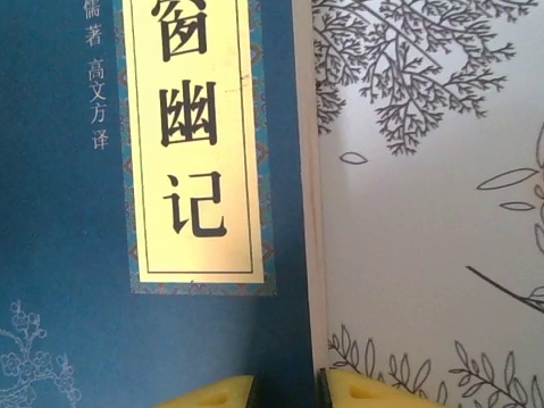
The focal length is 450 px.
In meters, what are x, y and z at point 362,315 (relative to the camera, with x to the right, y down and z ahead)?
(0.019, 0.023, 0.091)

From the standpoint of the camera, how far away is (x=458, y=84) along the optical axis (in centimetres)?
8.5

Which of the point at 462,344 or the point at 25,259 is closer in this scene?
the point at 462,344

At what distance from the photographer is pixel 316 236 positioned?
0.090 metres

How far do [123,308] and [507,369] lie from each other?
81mm

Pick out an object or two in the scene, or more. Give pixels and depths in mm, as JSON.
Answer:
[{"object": "blue book", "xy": [16, 181], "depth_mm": 111}]

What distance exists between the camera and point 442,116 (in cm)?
8.6

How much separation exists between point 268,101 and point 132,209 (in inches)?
1.52

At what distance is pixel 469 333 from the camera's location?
8.4cm

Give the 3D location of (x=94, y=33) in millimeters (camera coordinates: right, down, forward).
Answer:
(-40, -38, 102)

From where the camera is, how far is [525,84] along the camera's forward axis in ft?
0.267

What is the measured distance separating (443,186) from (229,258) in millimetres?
45

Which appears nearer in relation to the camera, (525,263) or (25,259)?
(525,263)

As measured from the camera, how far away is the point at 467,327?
84 millimetres

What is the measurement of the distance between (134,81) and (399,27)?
0.186 feet

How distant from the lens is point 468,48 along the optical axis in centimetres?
8.5

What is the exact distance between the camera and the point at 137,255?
9.9cm
